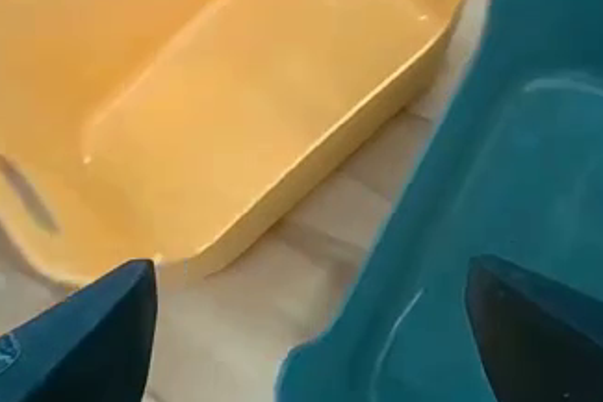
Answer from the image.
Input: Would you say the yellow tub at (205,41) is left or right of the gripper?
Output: left
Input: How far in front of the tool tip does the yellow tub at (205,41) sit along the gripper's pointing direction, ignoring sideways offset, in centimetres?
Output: 33.1
